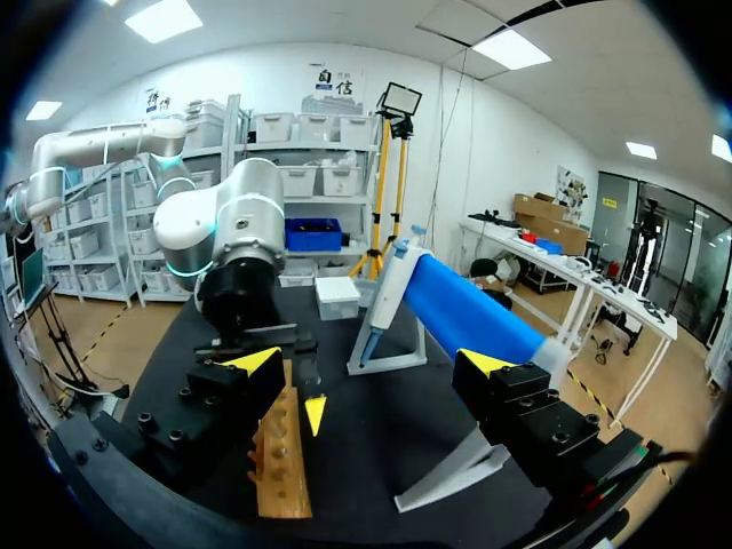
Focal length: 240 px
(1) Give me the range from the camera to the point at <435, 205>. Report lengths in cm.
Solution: roughly 255.4 centimetres
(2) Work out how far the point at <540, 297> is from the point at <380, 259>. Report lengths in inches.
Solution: roughly 85.9 inches
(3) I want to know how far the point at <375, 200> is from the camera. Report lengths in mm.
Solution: roughly 1784 millimetres
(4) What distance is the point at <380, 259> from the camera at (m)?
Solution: roughly 1.907 metres
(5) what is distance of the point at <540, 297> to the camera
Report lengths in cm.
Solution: roughly 247.7 centimetres
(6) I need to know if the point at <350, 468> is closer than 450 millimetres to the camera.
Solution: yes
